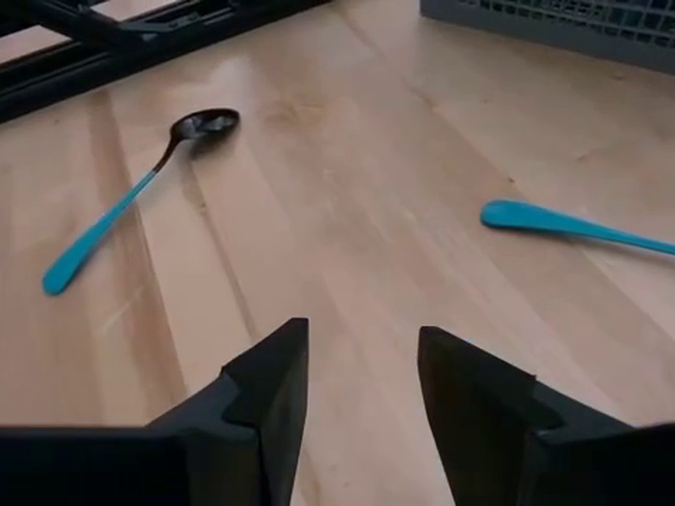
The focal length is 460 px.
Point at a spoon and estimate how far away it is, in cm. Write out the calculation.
Pixel: (132, 198)
Edges: (42, 282), (221, 108)
Span in the image = √((221 − 42)² + (282 − 108)²) = 250 px
Real span ≈ 18.5 cm
Distance = focal length × real span ÷ span in the image = 460 × 18.5 ÷ 250 = 34.0 cm
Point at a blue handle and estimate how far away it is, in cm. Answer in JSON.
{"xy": [575, 226], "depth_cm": 26.1}
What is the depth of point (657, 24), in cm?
32.1
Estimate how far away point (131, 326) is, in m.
0.276
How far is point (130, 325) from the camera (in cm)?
27.6
